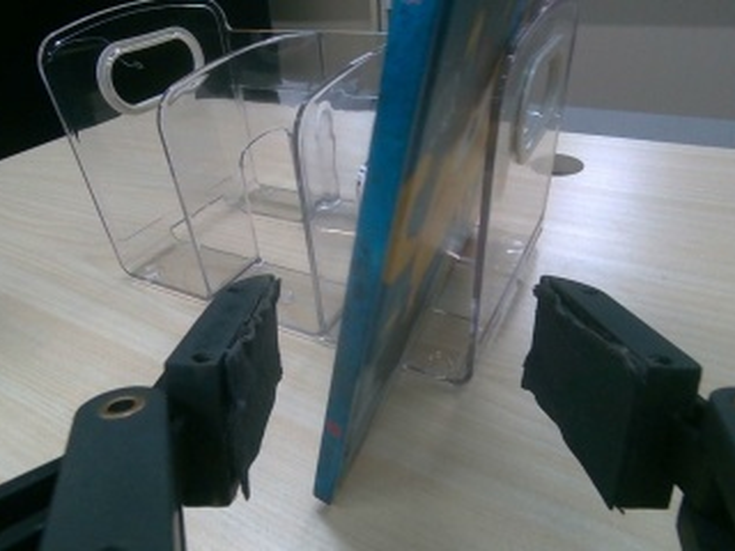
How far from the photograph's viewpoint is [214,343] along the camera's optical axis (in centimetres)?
7.6

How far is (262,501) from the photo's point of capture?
19.5 centimetres

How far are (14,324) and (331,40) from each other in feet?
0.857

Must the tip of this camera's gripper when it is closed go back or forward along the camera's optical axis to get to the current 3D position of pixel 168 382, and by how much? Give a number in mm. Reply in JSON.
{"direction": "back", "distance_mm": 42}

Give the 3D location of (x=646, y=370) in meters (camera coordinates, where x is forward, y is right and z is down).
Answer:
(0.069, 0.039, 0.013)

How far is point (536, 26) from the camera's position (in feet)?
0.578

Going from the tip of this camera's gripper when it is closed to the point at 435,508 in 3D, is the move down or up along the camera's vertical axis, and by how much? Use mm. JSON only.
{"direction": "down", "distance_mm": 82}

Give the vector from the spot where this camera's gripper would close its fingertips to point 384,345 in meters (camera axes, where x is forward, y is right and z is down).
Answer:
(0.049, -0.002, 0.016)

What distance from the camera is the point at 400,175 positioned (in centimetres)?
10.1

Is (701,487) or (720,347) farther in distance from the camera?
(720,347)

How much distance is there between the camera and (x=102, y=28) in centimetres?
27.2

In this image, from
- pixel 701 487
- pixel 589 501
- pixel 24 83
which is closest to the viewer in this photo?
pixel 701 487

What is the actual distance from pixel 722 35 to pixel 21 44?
1638 mm

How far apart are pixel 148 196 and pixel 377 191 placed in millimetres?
260

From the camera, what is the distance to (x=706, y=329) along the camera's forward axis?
0.258 m

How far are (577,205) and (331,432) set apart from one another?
0.293 metres

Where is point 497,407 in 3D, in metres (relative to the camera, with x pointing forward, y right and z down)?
(0.226, 0.059, 0.060)

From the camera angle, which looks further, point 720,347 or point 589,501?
point 720,347

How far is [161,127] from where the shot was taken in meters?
0.238

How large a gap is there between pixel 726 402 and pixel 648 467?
0.016m

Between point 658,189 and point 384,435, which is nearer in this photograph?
point 384,435

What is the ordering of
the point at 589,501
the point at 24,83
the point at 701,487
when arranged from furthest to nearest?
1. the point at 24,83
2. the point at 589,501
3. the point at 701,487

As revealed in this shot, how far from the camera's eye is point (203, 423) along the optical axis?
72 mm

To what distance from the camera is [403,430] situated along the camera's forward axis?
219 mm

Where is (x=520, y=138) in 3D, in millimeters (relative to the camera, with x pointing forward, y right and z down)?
(200, 61, -55)

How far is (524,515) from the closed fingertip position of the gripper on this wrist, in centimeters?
12.1

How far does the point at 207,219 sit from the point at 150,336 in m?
0.074
